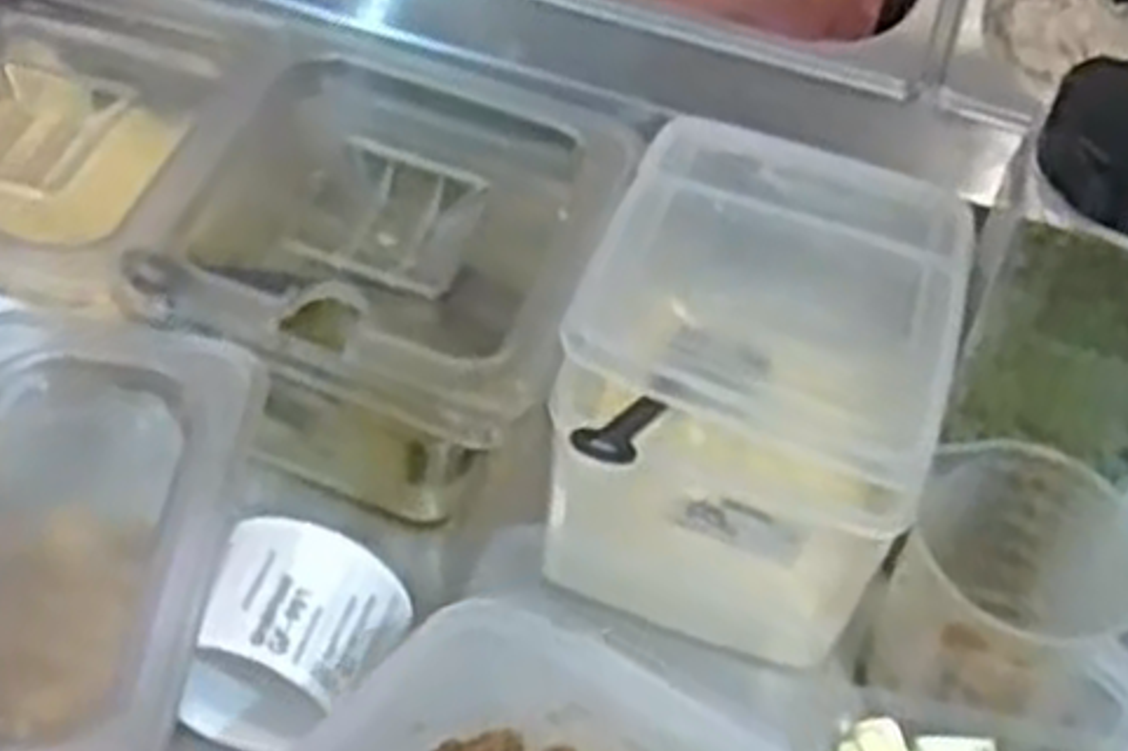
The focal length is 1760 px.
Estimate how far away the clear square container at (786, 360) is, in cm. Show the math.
Edges: (820, 149), (675, 632)
Real size ≈ 18.4 cm
Apparent size = sqrt((820 - 675)^2 + (632 - 149)^2) = 504 px
Distance = focal length * real size / apparent size = 1760 * 18.4 / 504 = 64.3 cm
